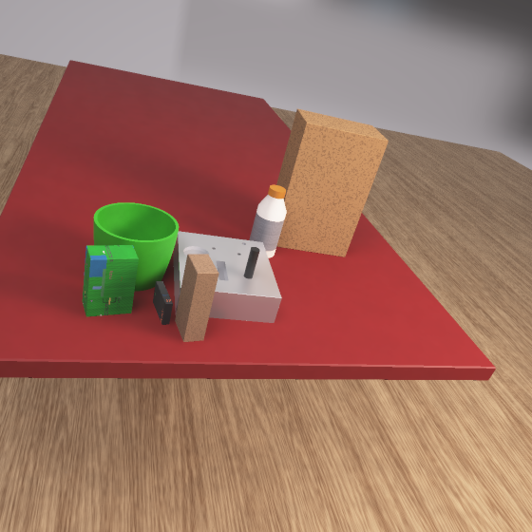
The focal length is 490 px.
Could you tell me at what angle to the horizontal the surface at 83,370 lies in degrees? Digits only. 90
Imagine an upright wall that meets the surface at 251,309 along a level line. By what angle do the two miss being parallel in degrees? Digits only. 0
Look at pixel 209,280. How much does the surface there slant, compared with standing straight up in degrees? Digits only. 0
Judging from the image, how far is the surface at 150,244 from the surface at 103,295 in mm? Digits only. 94
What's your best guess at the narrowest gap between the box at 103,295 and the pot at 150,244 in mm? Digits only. 9
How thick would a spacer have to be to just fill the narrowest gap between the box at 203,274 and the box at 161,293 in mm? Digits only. 10
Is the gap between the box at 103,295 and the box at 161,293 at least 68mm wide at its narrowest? no
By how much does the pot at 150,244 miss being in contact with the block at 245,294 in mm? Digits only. 9
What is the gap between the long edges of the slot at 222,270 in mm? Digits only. 14
